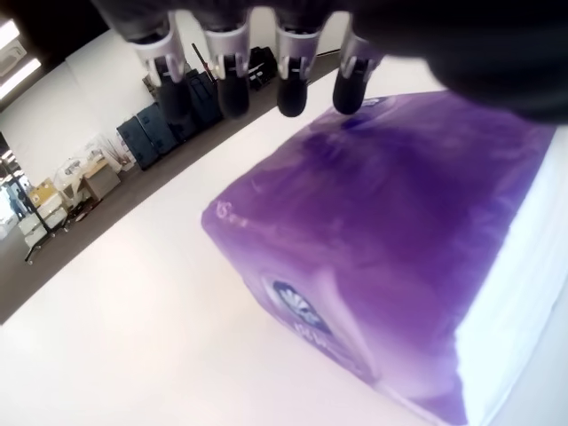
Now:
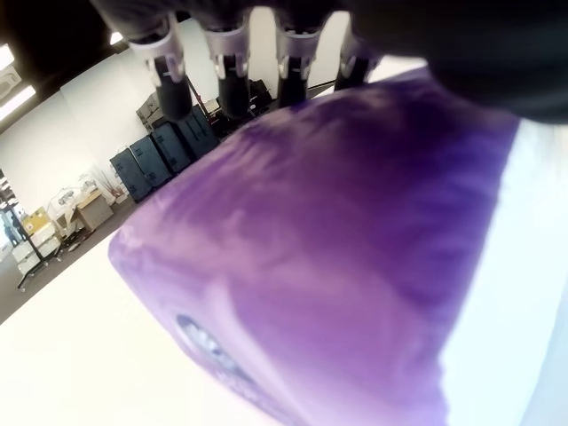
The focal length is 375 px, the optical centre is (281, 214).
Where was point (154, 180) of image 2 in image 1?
[162, 148]
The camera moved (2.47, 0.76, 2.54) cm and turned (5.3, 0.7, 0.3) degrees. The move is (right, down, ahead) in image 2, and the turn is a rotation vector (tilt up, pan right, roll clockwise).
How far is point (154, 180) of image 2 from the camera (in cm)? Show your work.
Match in image 1: (162, 148)
Lens distortion: too large to triangulate
Estimated depth ≈ 385.8 cm
